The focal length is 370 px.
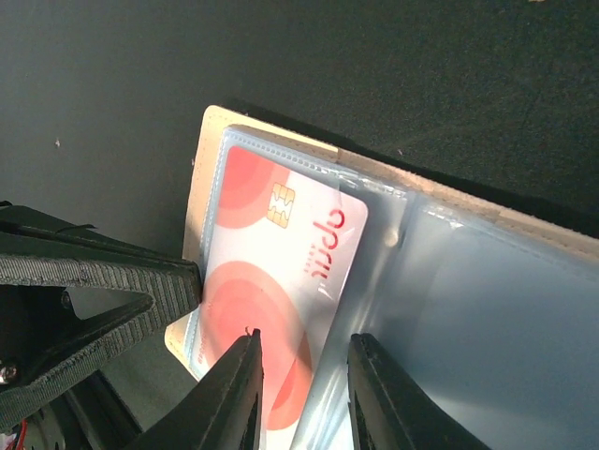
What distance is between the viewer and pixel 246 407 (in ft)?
0.254

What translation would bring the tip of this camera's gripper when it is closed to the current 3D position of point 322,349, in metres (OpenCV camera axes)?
(0.004, 0.000, 0.002)

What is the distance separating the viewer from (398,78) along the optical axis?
9.2 cm

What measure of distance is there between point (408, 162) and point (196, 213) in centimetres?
8.2

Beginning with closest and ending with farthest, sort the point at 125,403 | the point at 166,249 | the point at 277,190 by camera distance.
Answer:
the point at 277,190
the point at 166,249
the point at 125,403

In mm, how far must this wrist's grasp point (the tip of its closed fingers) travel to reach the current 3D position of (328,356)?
7

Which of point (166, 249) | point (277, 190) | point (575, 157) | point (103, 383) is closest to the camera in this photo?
point (575, 157)

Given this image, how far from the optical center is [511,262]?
0.246 ft

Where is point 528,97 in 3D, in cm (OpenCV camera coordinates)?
(4.8, -2.6, 7.4)

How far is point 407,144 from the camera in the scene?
9.1 cm

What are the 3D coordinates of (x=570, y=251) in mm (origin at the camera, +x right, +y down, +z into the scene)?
(53, 5, 69)

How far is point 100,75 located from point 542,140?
215 millimetres

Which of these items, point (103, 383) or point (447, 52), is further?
point (103, 383)

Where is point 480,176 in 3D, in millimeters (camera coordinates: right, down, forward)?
(41, -11, 81)

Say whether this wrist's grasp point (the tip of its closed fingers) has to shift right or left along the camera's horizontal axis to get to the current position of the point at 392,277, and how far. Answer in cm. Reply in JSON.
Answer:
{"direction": "right", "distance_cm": 2.1}

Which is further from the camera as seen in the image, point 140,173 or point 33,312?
point 140,173

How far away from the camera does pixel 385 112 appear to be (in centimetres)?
9.5

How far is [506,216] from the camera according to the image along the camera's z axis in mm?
76

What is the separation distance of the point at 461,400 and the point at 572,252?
0.040 meters

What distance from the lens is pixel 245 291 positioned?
4.61 inches

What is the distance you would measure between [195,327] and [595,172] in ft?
0.423

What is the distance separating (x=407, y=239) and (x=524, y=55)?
1.78 inches

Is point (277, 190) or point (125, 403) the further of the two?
point (125, 403)

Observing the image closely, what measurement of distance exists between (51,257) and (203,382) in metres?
0.077

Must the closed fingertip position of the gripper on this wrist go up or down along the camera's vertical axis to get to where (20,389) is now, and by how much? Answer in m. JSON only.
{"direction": "down", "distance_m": 0.020}

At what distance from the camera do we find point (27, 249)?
0.113 m

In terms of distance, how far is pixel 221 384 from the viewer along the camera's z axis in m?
0.066
